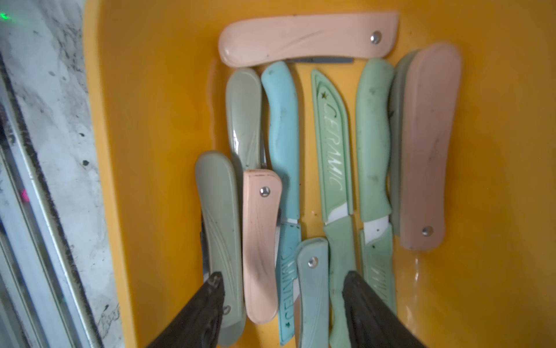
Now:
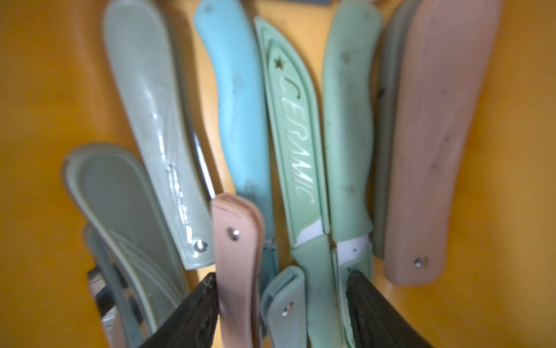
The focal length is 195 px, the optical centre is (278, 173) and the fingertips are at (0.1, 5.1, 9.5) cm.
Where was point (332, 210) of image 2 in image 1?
[359, 196]
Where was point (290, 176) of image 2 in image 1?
[326, 169]
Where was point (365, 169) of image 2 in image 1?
[385, 164]
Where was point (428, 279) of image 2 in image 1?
[434, 244]
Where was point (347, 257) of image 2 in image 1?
[372, 236]
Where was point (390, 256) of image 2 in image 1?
[403, 229]
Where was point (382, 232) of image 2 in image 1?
[398, 212]
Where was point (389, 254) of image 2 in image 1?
[402, 228]
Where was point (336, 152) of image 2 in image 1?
[365, 151]
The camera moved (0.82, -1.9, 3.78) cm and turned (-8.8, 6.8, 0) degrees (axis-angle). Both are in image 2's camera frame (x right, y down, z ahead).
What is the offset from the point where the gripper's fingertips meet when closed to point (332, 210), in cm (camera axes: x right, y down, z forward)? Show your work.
In image 1: (359, 196)
Lens distortion: small
Corrected for the turn = (359, 196) rotated by (8.8, -6.8, 0) degrees = (333, 166)
Disparity in y = 166 - 210 = -44 px
Pixels from centre = 166 - 173 = -7 px
Depth = (focal length * move down - pixels from centre * move ahead) / disparity = (195 * (-1.9) - (-7) * 3.78) / (-44) = (-370.5 - (-26.46)) / (-44) = -344.04 / (-44) = 7.8 cm
Right of the camera = (x - centre x) * depth / focal length = (332 - 278) * 7.8 / 195 = 2.2 cm
Down from the camera = (y - centre y) * depth / focal length = (210 - 173) * 7.8 / 195 = 1.5 cm
Offset = (right, down, depth) - fingertips = (2.2, 1.5, 7.8) - (0.1, 5.1, 9.5) = (2.1, -3.6, -1.7) cm
Between the fingers? no
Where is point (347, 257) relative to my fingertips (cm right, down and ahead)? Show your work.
In image 1: (372, 236)
Lens distortion: small
Corrected for the turn = (372, 236) rotated by (8.8, -6.8, 0) degrees = (342, 202)
Disparity in y = 202 - 257 = -55 px
Pixels from centre = 202 - 173 = 29 px
Depth = (focal length * move down - pixels from centre * move ahead) / disparity = (195 * (-1.9) - 29 * 3.78) / (-55) = (-370.5 - 109.62) / (-55) = -480.12 / (-55) = 8.7 cm
Right of the camera: about 3.1 cm
Down from the camera: about 3.5 cm
Offset = (right, down, depth) - fingertips = (3.1, 3.5, 8.7) - (0.1, 5.1, 9.5) = (3.0, -1.6, -0.8) cm
Between the fingers? maybe
